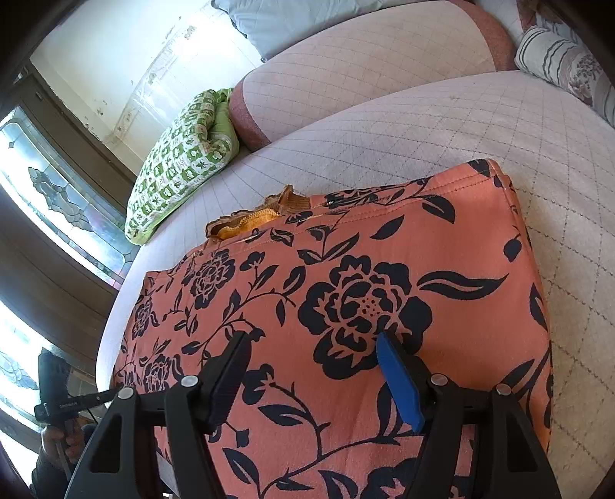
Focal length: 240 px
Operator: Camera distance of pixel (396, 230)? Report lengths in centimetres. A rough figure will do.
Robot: 15 centimetres
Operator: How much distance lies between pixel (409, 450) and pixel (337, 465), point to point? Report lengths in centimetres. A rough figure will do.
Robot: 4 centimetres
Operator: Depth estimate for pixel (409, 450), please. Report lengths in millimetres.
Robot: 75 millimetres
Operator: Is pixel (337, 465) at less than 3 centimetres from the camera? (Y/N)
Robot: N
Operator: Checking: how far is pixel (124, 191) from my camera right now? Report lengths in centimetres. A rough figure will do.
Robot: 93 centimetres
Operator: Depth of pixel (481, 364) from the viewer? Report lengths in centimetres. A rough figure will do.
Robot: 8 centimetres
